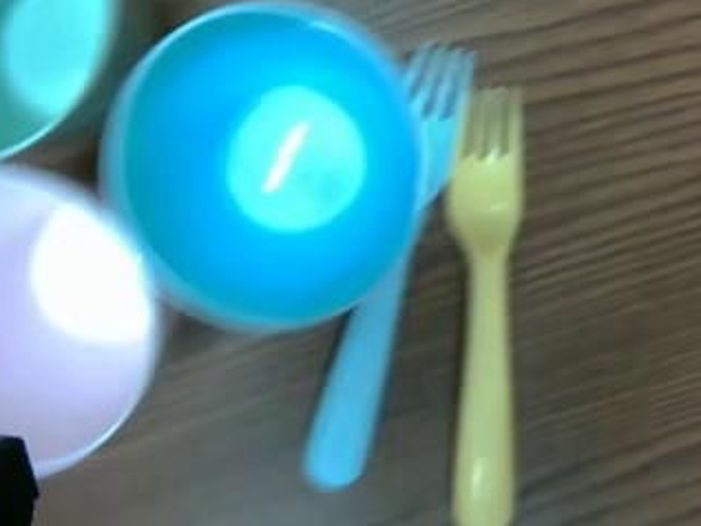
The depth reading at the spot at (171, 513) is 10.7 inches.
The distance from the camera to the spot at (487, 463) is 10.4 inches.
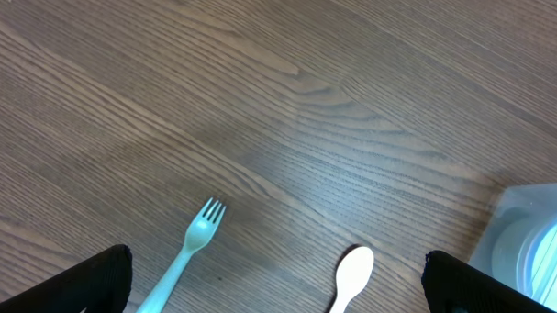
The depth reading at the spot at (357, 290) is 11.9 inches.
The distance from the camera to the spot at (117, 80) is 12.4 inches.
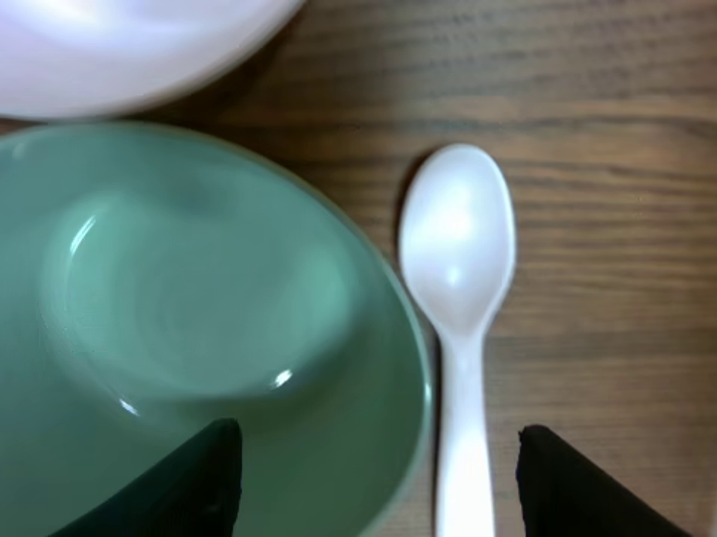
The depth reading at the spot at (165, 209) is 5.4 inches.
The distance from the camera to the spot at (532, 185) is 5.4 inches.
